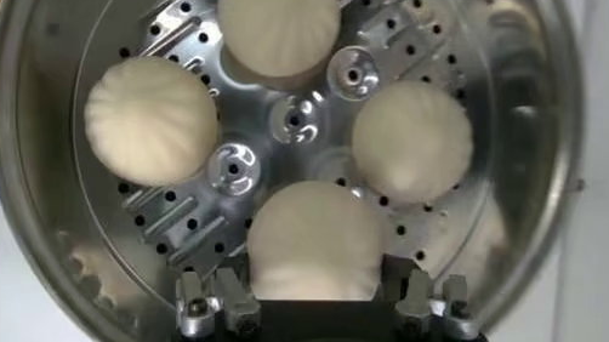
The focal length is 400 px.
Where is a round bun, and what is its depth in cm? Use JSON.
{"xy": [151, 110], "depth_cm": 21.1}
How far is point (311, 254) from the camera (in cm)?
20.9
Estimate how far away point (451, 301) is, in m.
0.16
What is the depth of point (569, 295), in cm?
42.5
